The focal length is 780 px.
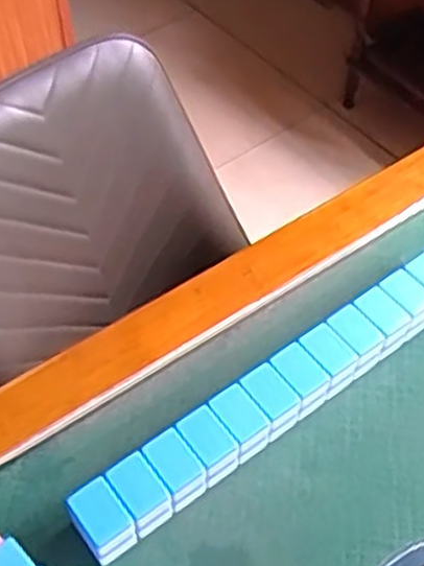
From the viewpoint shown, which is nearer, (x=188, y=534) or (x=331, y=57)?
(x=188, y=534)

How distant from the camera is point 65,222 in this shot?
3.023ft

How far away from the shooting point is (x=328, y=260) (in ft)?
2.814

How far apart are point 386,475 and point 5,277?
456 millimetres

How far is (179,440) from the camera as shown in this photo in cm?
69.6

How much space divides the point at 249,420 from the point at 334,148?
1.418 metres

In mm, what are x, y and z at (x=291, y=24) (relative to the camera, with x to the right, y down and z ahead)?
(219, -709, 2098)

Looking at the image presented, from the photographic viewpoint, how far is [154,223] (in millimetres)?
974

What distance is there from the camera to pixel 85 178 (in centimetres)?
89.9

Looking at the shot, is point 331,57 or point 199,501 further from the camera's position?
point 331,57

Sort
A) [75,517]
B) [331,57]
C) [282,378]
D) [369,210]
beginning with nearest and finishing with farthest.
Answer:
[75,517] < [282,378] < [369,210] < [331,57]

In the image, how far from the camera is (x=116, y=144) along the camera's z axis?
89.1 centimetres

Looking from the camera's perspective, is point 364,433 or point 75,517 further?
point 364,433

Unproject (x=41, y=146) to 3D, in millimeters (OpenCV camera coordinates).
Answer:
(-190, -152, 859)

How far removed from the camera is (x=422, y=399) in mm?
771

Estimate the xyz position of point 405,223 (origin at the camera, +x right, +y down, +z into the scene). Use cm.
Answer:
(22.3, -6.8, 89.4)

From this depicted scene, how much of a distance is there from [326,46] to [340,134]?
0.242 meters

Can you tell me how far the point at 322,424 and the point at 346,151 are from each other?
1367 mm

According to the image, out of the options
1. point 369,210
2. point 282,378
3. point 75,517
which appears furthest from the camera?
point 369,210

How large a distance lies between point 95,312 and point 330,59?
1.268 metres

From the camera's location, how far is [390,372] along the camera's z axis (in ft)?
2.582

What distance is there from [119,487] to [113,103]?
43.4 centimetres

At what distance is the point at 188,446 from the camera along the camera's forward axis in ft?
2.276
